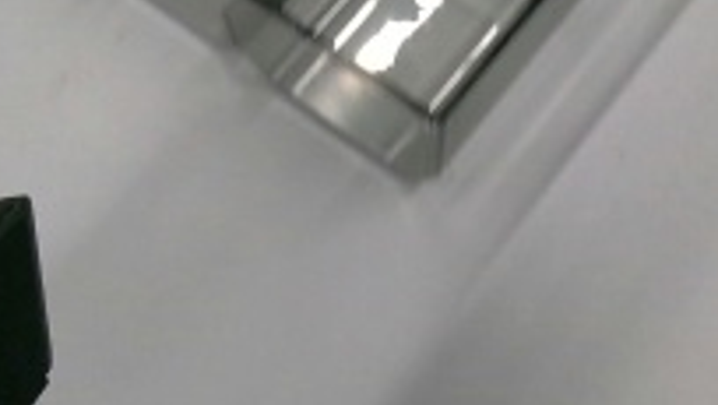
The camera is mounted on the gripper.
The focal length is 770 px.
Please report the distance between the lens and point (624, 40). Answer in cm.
19.3 centimeters
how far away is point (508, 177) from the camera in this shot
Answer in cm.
18.5 centimeters
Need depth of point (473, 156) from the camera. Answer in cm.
18.8 centimeters
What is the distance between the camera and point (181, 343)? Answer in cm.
17.9 centimeters
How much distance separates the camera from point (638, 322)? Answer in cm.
17.2 centimeters
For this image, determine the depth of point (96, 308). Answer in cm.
18.4 centimeters
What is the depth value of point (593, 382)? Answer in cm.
16.9 centimeters
